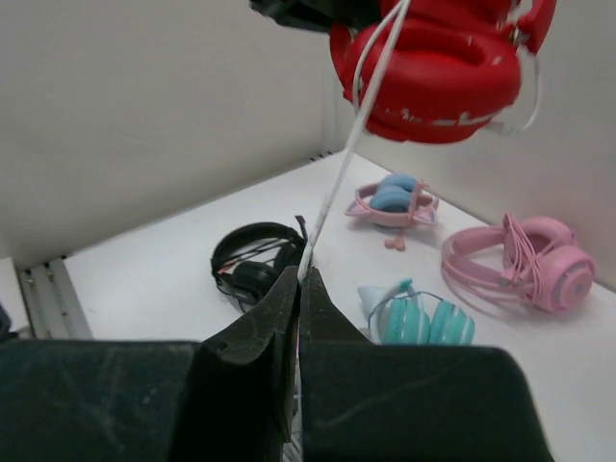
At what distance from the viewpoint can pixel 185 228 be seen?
0.752 meters

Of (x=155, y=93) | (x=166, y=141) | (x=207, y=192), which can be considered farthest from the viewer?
(x=207, y=192)

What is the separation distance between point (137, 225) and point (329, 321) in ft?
2.658

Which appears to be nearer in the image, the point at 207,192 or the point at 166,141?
the point at 166,141

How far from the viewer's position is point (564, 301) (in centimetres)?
54.9

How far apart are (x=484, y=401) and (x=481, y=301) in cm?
63.7

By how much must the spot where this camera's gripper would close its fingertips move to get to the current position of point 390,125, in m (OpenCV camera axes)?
(0.048, -0.077, 0.064)

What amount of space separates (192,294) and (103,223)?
0.289m

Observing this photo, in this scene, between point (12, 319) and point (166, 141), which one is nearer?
point (12, 319)

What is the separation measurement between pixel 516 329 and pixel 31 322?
73.8cm

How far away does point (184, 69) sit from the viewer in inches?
28.28

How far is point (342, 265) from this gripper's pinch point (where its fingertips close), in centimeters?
52.6

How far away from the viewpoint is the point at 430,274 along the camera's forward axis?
2.141ft

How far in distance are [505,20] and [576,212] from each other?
1.737ft

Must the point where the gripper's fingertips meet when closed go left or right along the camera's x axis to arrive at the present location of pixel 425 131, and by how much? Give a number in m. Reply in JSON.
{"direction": "right", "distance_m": 0.065}

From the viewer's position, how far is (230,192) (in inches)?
34.39

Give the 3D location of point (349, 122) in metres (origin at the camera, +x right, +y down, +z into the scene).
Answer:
(0.086, -0.272, 0.974)

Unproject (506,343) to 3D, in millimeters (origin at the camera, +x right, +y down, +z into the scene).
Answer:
(276, 167, 544)

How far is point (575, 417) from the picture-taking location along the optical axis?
0.461 m

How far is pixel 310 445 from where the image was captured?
29 mm

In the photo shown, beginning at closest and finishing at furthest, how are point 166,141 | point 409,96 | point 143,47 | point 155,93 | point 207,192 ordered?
point 409,96, point 143,47, point 155,93, point 166,141, point 207,192

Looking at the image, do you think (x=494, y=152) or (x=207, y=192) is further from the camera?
(x=207, y=192)

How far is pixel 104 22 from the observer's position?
0.604 metres

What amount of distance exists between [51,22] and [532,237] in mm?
822

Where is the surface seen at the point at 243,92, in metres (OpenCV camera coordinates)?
(-0.158, -0.295, 0.821)

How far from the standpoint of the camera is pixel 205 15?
27.42 inches

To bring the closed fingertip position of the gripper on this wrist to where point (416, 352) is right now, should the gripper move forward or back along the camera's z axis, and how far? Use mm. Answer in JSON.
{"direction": "back", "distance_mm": 116}
